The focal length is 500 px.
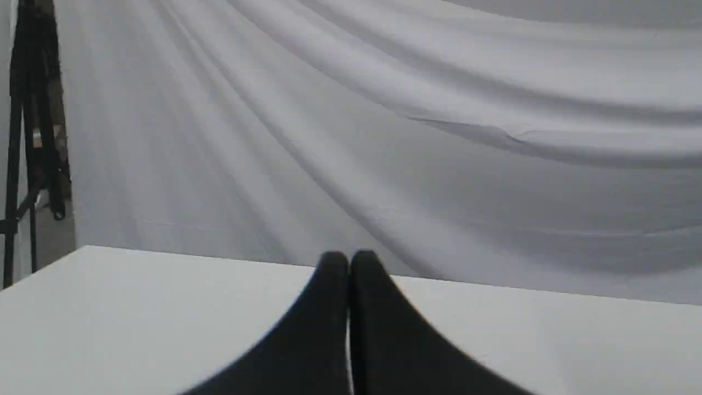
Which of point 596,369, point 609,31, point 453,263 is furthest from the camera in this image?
point 453,263

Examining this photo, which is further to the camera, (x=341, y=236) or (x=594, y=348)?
(x=341, y=236)

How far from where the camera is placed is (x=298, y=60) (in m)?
1.073

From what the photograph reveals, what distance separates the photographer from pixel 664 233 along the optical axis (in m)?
1.085

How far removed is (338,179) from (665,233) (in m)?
0.712

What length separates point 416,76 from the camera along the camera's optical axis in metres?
1.041

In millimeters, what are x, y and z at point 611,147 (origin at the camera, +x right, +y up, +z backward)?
(521, 101, -1003)

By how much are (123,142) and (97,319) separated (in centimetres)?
67.5

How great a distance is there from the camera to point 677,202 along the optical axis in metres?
1.044

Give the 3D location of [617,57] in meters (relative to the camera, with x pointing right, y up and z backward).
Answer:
(0.519, 0.273, -0.968)

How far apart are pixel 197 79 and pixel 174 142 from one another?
6.17 inches

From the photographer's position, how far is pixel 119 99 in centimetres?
113.0

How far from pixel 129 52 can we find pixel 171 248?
0.468 meters

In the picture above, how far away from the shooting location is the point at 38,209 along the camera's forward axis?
1.268 metres

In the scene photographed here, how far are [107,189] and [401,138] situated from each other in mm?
706

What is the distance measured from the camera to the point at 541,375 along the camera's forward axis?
51.4cm

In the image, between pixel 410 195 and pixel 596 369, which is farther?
pixel 410 195

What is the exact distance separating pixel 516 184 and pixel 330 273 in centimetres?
104.1

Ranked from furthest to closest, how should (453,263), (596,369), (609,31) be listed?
(453,263)
(609,31)
(596,369)

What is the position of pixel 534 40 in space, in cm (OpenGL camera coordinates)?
(36.5, 31.3, -98.6)

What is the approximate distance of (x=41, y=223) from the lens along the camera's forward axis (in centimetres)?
128.7

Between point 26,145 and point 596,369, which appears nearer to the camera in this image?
point 596,369

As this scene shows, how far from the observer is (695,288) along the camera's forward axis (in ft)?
3.717
